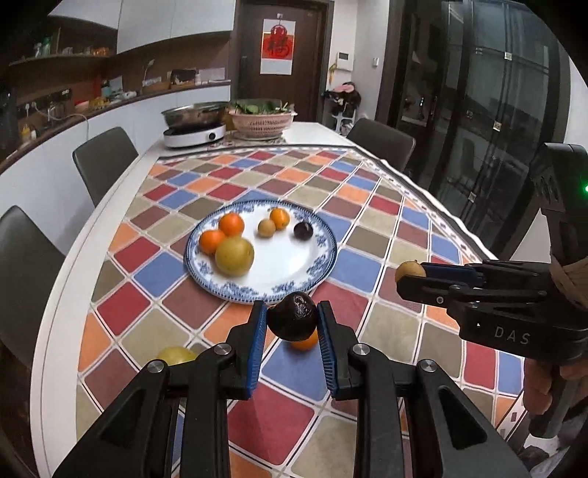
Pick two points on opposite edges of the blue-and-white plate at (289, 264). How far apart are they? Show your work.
True size ≈ 21.6 cm
Edges: (185, 251), (336, 251)
Apparent size = 336 - 185 = 151 px
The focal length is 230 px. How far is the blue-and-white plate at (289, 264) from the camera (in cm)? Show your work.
Distance from the camera = focal length · true size / apparent size = 230 · 21.6 / 151 = 32.9 cm
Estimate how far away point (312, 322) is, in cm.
11.1
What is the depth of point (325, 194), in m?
0.471
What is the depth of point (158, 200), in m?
0.422
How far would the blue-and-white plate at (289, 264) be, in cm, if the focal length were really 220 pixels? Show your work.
Distance from the camera = focal length · true size / apparent size = 220 · 21.6 / 151 = 31.5 cm
